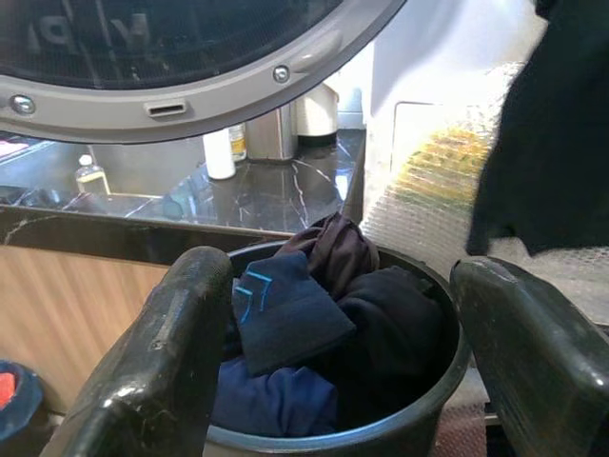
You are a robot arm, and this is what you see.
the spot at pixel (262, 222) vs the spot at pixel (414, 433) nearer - The spot at pixel (414, 433)
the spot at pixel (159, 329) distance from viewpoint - 2.5 inches
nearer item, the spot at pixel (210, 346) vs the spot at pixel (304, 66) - The spot at pixel (210, 346)
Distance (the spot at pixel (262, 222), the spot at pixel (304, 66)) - 15.9 inches
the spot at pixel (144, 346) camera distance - 2.4 inches
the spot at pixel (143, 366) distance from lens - 2.3 inches
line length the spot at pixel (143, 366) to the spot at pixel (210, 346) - 0.8 inches
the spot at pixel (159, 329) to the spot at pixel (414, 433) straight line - 8.4 inches
